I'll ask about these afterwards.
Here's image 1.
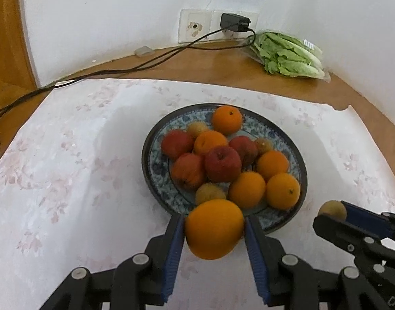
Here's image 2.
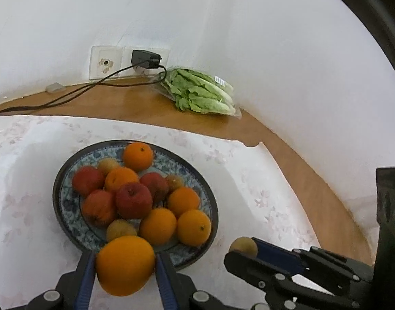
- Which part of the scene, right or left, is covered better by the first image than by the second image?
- left
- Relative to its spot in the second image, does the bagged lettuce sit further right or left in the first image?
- right
